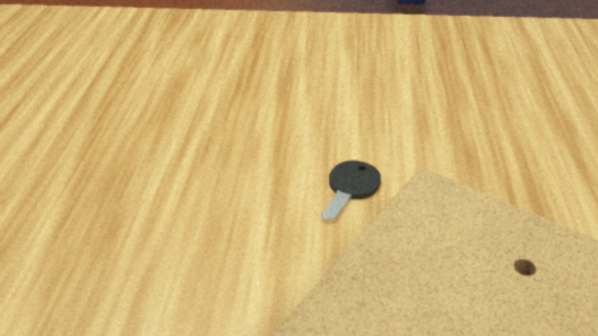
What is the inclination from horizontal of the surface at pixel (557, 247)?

0 degrees

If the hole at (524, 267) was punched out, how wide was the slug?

0.8 centimetres

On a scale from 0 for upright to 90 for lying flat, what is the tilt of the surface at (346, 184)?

90 degrees

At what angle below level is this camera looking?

40 degrees

